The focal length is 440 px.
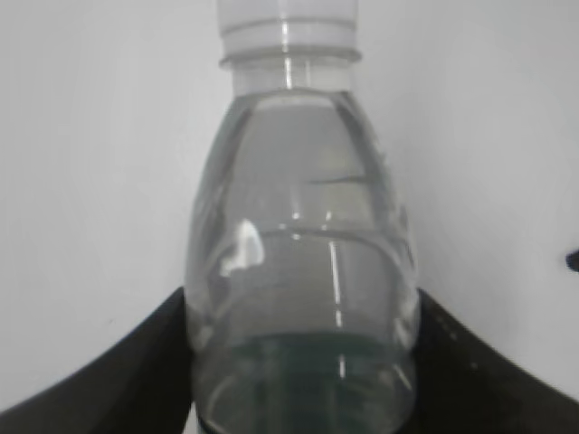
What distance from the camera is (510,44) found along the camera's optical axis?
0.19 m

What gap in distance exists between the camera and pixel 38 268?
0.20 meters

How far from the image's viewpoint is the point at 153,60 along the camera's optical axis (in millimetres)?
191

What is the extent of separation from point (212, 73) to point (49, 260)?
0.11 meters

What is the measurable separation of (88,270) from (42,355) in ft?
0.14

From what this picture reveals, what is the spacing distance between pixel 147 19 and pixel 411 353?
166 millimetres

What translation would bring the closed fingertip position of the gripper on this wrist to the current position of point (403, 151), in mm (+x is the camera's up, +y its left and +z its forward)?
(54, -48, 75)

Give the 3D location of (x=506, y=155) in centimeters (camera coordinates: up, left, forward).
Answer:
(2.0, -9.5, 19.7)

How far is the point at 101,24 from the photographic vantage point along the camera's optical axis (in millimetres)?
189

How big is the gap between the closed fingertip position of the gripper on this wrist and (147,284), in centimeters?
10.2

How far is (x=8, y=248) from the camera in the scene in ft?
0.64

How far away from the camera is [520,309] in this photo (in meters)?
0.20

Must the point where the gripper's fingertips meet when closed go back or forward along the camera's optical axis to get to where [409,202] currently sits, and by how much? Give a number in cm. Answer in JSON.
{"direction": "forward", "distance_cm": 7.7}

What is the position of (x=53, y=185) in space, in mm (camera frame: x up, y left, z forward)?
(7, 102, 194)

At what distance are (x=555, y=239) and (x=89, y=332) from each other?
21.1 cm

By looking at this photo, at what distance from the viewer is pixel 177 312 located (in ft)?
0.33

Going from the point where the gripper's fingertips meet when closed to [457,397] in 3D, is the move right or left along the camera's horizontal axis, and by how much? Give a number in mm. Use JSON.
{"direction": "right", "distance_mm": 28}

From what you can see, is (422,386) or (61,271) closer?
(422,386)

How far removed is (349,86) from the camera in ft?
0.63

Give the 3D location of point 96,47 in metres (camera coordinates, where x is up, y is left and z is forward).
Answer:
(0.066, 0.082, 0.190)

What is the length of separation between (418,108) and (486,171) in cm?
4.1

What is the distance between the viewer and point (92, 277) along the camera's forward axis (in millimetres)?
198

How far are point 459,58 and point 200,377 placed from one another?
0.536 feet

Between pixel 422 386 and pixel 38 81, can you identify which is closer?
pixel 422 386

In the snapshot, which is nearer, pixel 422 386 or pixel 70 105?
pixel 422 386
